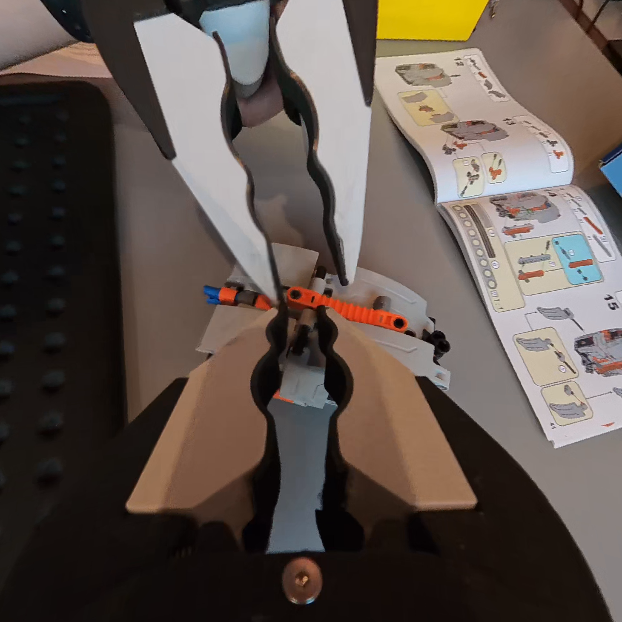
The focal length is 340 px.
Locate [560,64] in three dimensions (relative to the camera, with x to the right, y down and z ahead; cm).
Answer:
(25.9, -25.1, 38.3)

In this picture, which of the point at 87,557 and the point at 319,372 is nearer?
the point at 87,557

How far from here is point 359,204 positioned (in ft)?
0.451

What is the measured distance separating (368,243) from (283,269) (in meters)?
0.104

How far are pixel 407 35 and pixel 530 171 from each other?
19.9 centimetres

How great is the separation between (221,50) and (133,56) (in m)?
0.029

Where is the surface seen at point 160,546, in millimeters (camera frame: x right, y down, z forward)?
(-25, 40, 54)

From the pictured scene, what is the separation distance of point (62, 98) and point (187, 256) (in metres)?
0.155

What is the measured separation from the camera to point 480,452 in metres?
0.072

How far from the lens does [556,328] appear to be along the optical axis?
0.236 meters

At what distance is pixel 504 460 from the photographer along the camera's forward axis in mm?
70

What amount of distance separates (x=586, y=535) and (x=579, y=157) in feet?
1.004

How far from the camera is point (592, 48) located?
40.2cm

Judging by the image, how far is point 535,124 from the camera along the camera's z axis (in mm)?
313

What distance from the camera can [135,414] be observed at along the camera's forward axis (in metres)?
0.185

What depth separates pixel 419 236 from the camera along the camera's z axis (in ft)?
0.861

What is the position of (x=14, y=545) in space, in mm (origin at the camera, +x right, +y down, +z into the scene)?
(-126, 100, 136)

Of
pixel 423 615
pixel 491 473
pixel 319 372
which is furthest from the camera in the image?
pixel 319 372

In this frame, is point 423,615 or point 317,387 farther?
point 317,387

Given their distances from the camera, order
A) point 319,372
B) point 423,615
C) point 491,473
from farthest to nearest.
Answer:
point 319,372 → point 491,473 → point 423,615

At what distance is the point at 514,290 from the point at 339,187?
0.175 metres

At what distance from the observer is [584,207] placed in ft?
0.919

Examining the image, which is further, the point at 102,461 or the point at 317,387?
the point at 317,387
